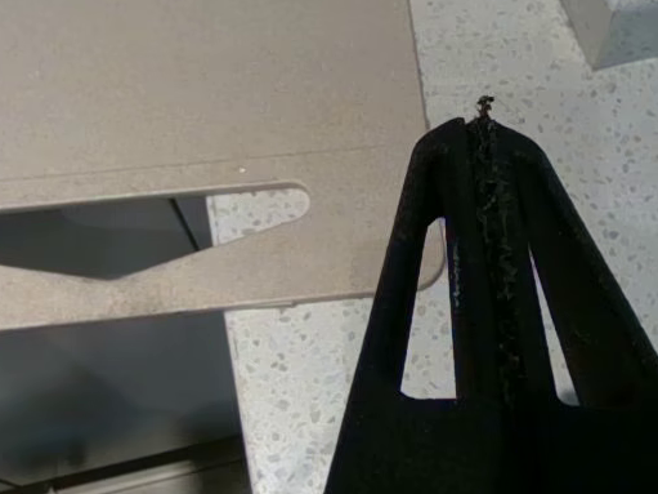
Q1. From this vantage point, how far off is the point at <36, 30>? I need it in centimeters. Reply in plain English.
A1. Measured from the camera, the point at <36, 30> is 36.2 cm away.

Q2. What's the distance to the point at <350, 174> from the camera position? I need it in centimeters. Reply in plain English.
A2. The point at <350, 174> sits 32.8 cm from the camera.

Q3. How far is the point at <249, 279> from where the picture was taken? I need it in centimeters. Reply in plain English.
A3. From where the picture was taken, the point at <249, 279> is about 31.4 cm away.

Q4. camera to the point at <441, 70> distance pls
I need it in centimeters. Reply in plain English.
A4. The z-distance from the camera to the point at <441, 70> is 34.7 cm.

